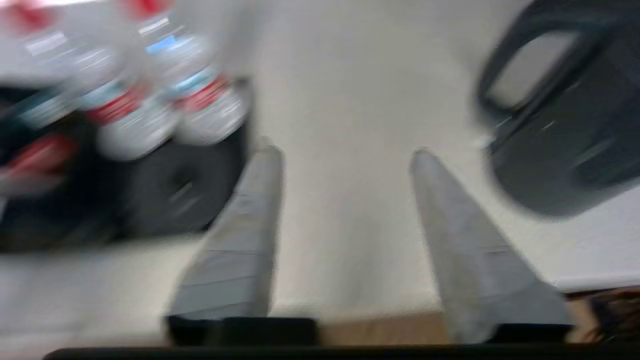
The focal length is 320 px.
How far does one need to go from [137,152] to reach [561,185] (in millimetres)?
511

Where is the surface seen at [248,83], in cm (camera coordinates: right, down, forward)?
(-11.1, -14.6, 48.1)

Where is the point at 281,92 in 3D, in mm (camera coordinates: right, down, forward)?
(-59, -129, 469)

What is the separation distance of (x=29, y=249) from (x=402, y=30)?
60.2cm

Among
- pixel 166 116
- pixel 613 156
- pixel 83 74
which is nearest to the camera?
pixel 613 156

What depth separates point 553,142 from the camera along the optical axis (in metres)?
0.291

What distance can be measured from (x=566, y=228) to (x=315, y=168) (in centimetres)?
30.1

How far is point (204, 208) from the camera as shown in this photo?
39.4 cm

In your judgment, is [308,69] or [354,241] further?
[308,69]

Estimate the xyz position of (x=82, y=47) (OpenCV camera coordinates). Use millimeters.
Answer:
(-254, -142, 336)

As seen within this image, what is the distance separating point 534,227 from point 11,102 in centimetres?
65.5

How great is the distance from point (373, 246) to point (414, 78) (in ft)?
0.806

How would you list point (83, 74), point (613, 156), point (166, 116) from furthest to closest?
point (166, 116)
point (83, 74)
point (613, 156)

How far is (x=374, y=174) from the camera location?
40.4cm

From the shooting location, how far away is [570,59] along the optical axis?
248 millimetres

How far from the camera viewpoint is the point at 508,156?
352 millimetres

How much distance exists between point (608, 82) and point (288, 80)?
0.364 meters

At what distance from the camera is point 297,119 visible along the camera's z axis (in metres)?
0.447

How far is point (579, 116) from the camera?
25.7 centimetres

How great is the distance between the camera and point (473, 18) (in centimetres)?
48.4

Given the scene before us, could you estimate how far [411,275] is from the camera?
13.96 inches

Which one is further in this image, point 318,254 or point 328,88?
point 328,88
